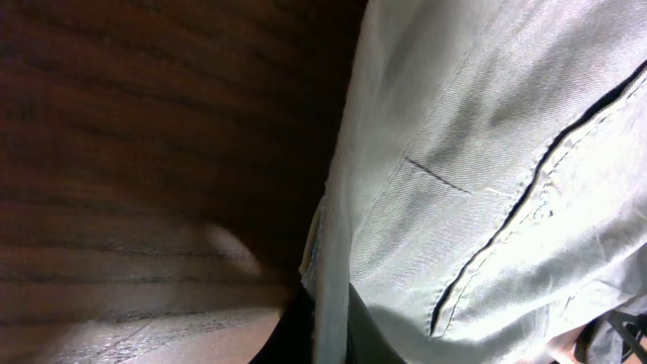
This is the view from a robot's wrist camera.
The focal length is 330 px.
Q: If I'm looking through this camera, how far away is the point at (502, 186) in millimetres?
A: 132 millimetres
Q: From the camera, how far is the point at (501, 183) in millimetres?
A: 130 millimetres
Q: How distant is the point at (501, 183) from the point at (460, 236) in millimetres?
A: 27 millimetres
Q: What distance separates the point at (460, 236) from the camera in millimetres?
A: 137 millimetres
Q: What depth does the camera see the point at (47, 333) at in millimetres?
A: 61 millimetres
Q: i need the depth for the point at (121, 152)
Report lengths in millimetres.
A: 53 millimetres
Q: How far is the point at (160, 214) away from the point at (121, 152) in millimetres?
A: 14 millimetres
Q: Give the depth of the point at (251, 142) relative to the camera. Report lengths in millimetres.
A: 65 millimetres
